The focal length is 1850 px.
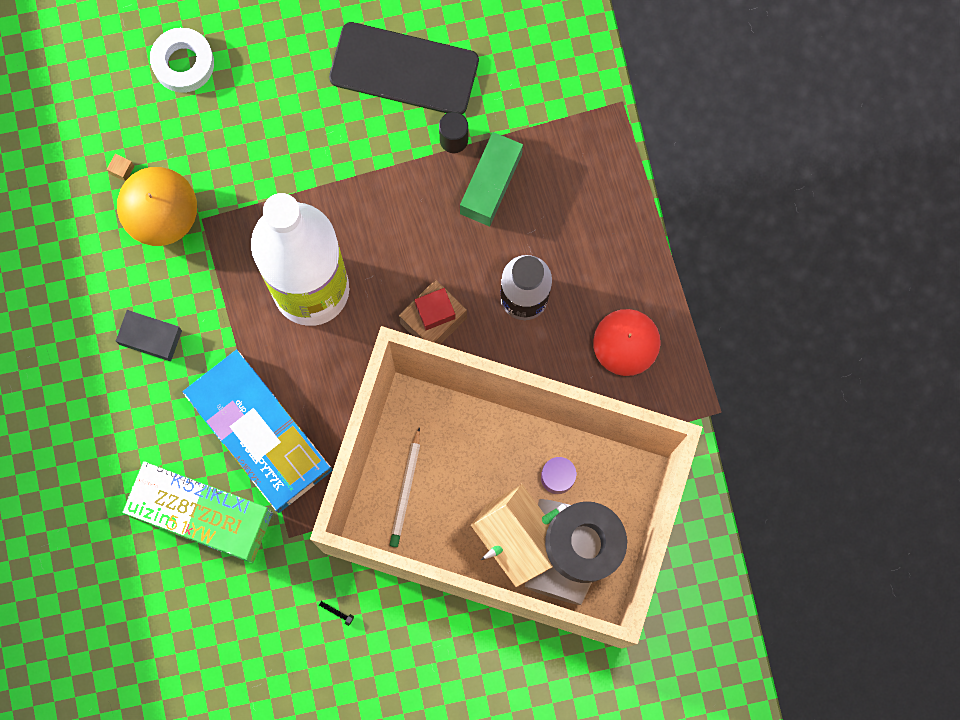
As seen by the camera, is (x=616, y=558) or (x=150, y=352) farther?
(x=150, y=352)

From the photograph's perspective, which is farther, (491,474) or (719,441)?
(719,441)

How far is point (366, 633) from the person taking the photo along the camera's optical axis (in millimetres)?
1775

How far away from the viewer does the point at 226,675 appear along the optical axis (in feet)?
5.798

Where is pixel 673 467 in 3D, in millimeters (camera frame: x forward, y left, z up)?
(1687, -177, -98)

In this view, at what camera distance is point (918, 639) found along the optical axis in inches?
103.89

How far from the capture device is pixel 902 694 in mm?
2625

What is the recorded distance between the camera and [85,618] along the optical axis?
1.776 meters

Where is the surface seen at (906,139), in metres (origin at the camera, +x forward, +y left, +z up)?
(2.769, -0.639, 0.330)

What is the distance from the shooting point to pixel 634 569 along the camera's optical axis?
1.778 m

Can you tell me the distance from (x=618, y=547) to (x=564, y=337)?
0.252m

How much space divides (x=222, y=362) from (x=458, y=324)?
0.233m

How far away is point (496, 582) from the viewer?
1.781 metres

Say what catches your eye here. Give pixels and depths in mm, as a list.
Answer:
- block (515, 534): 1671 mm
- box (198, 512): 1741 mm

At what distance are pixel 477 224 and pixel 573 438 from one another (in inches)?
9.26

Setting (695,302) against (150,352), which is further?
(695,302)

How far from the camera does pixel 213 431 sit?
178.1 cm

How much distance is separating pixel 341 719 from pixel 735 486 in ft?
3.462
